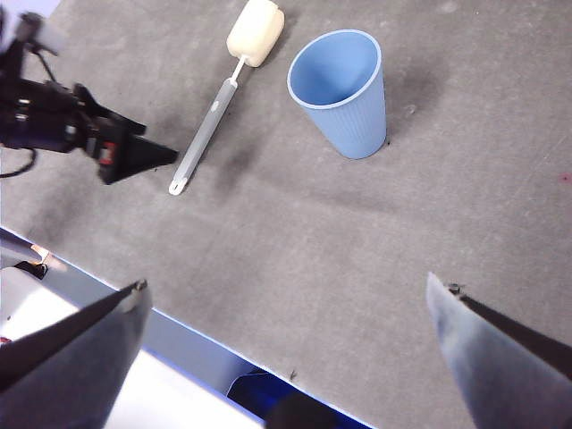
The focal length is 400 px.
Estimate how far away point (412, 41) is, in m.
0.459
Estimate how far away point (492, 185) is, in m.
0.365
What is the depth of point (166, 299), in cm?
44.8
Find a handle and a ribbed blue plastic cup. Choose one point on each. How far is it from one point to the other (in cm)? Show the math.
Handle: pixel (225, 94), depth ≈ 51.7 cm
Ribbed blue plastic cup: pixel (334, 75), depth ≈ 39.1 cm
Offset across the image ≈ 12.8 cm
Depth offset = 51.7 - 39.1 = 12.6 cm
Distance = √(offset across the image² + depth offset²) = √(12.8² + 12.6²) = 18.0 cm
